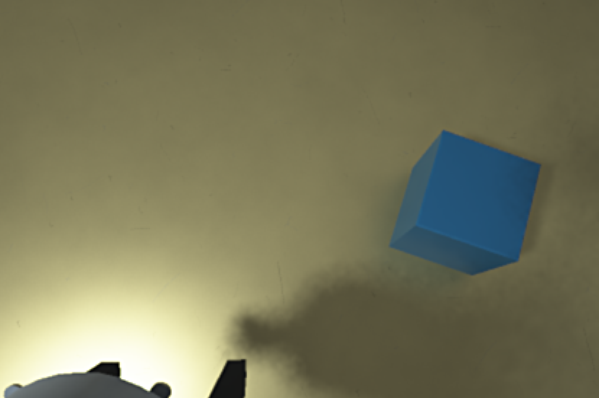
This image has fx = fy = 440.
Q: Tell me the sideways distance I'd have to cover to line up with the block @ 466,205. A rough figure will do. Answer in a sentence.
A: The left-right offset of the block @ 466,205 with respect to the end effector is 13 cm to the right.
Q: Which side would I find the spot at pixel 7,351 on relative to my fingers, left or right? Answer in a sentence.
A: Compared with the jaws, the spot at pixel 7,351 is off to the left.
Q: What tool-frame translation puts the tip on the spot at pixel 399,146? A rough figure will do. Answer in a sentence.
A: To land the fingertips on the spot at pixel 399,146, translate the gripper 11 cm to the right, 9 cm up and 14 cm forward.
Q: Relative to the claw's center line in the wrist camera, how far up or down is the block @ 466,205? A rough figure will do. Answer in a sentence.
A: Seen from the wrist camera, the block @ 466,205 sits off the gripper axis vertically, at 6 cm up.
